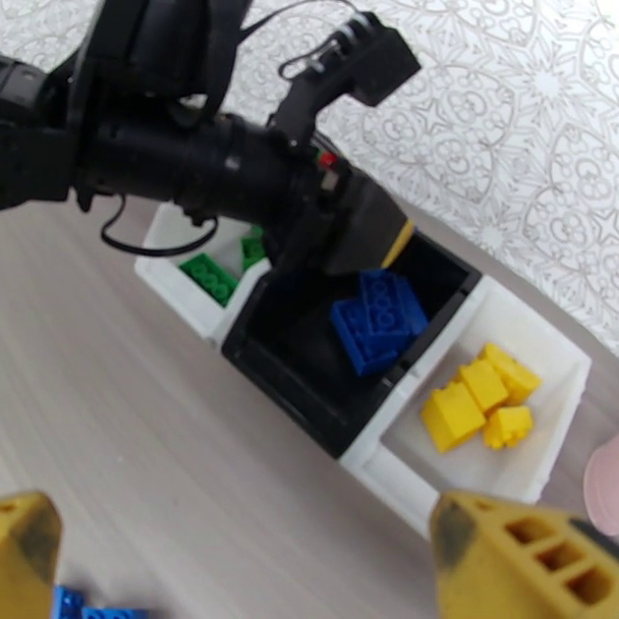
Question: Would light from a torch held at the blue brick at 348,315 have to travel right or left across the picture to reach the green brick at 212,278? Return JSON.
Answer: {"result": "left"}

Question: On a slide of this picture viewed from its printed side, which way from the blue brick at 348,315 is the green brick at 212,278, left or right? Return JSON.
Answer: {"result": "left"}

